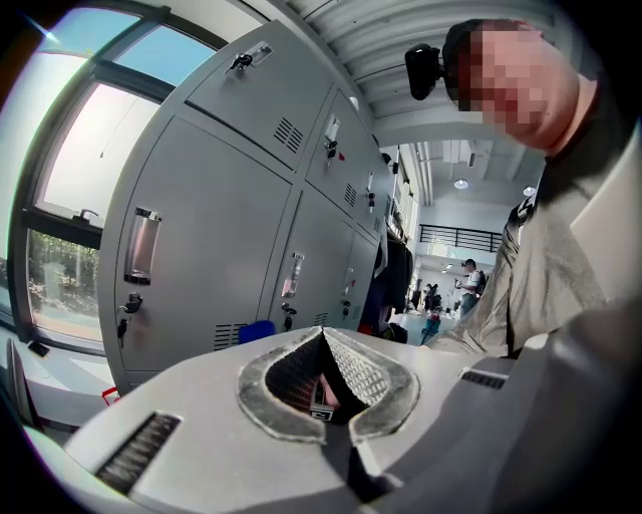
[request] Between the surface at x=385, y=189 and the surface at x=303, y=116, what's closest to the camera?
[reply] The surface at x=303, y=116
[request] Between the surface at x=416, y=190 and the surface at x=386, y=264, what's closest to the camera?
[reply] The surface at x=386, y=264
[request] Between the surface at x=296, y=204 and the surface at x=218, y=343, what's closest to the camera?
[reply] The surface at x=218, y=343
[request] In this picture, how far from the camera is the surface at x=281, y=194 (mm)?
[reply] 304 mm
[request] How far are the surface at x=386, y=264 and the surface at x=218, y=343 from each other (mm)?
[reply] 1308 mm
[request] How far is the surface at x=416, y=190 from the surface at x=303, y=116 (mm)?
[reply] 5543 mm
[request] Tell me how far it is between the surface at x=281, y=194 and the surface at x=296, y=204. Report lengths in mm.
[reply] 46 mm
